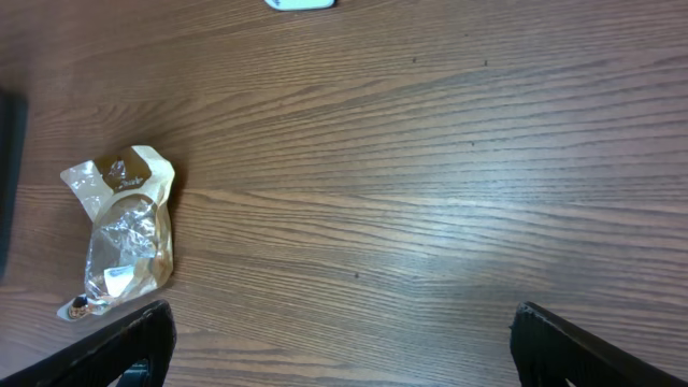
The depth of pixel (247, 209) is 399 millimeters.
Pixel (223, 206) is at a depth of 412 millimeters.
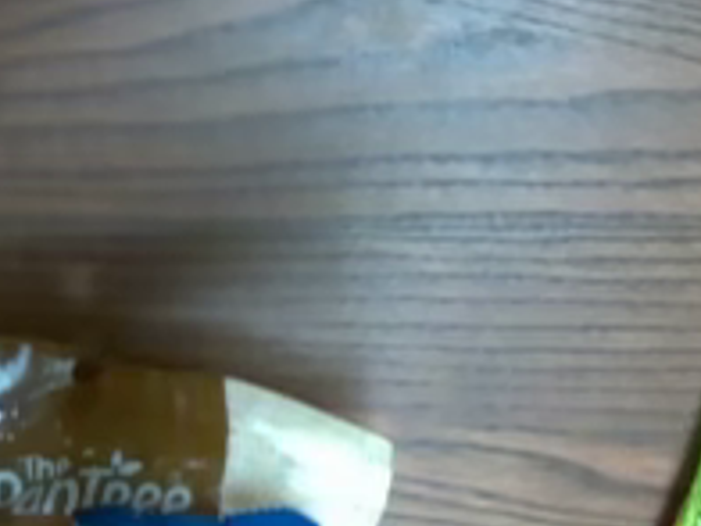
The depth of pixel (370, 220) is 336 millimeters.
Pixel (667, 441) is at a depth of 361 millimeters.
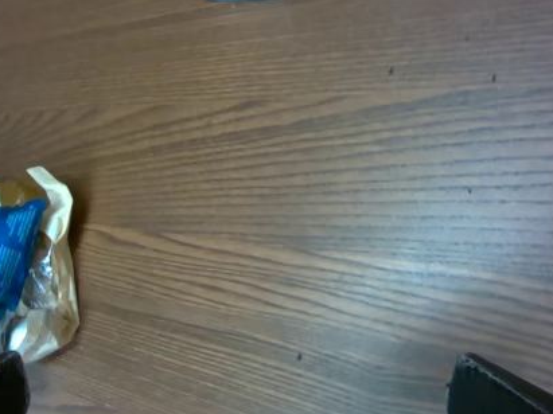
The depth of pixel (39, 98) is 475 millimeters.
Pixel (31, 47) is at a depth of 495 millimeters.
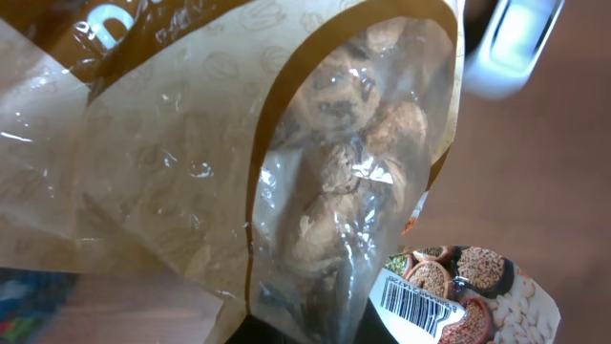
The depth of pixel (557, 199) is 546 millimeters.
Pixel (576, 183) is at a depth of 556 millimeters.
